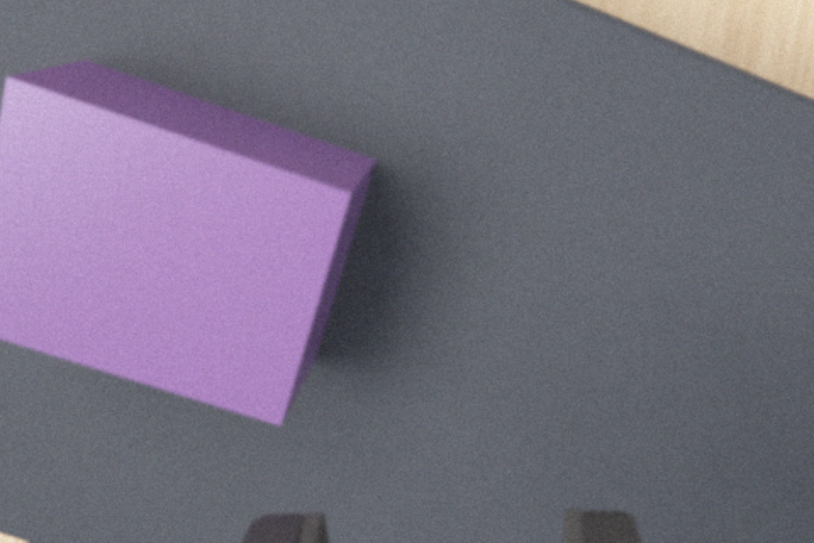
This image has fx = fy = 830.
The distance separating the box at (494, 260) from the fingertips is 5.5 cm.
The distance separating the block at (163, 236) from the fingertips is 6.0 cm.
The distance separating pixel (194, 194) from the fingertips is 6.0 cm.
The distance separating pixel (61, 324) from the fingertips is 7.0 cm.
